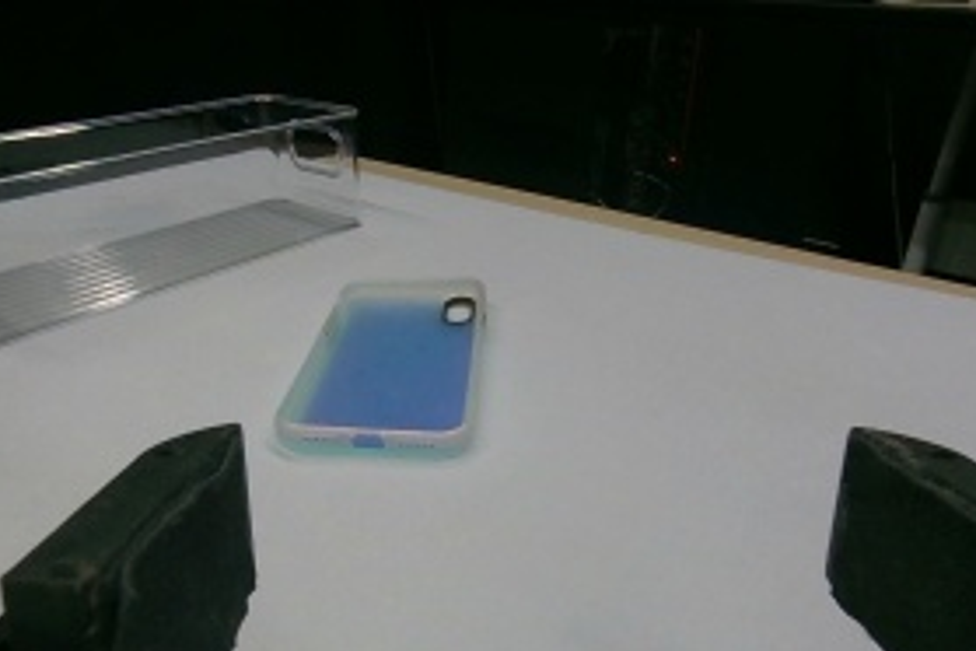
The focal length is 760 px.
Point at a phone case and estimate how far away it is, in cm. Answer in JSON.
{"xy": [379, 400], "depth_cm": 30.6}
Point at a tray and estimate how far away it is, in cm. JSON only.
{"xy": [40, 222], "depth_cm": 35.2}
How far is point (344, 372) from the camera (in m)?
0.327
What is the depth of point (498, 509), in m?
0.251
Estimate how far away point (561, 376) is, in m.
0.327
